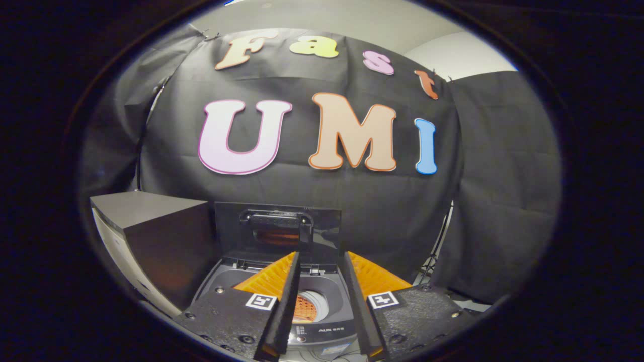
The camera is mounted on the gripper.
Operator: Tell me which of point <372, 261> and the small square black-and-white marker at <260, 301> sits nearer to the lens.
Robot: small square black-and-white marker at <260, 301>
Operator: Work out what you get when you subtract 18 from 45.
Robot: It's 27.
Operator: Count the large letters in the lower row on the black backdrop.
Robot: There are three large letters in the lower row.
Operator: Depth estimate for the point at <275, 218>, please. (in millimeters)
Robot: 401
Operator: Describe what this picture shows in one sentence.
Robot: A fisheye camera looks past a gripper's two dark fingers with orange parts at an open top-loading machine, with a dark box to the left and colourful letters on a black cloth behind.
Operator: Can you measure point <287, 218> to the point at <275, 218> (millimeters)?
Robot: 30
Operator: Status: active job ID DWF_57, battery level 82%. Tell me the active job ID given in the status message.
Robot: The active job ID is DWF_57.
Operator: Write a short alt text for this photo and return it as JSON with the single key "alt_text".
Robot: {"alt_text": "Fisheye view of a two-fingered gripper in front of an open top-loading machine, with colourful letters on a black backdrop"}
